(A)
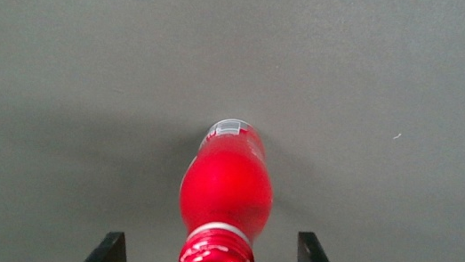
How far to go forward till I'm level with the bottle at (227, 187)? 16 mm
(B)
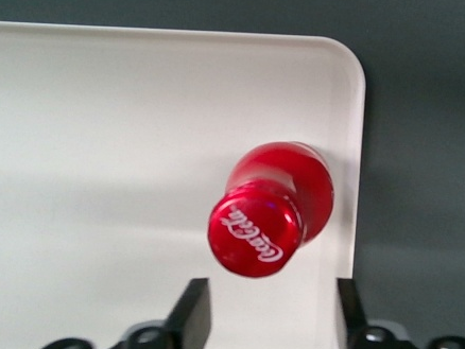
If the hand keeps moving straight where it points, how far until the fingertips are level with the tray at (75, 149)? 159 mm
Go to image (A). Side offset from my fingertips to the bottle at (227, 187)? 9 mm right
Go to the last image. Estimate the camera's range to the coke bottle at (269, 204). 122 mm
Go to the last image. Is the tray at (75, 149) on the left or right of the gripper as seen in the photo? Left
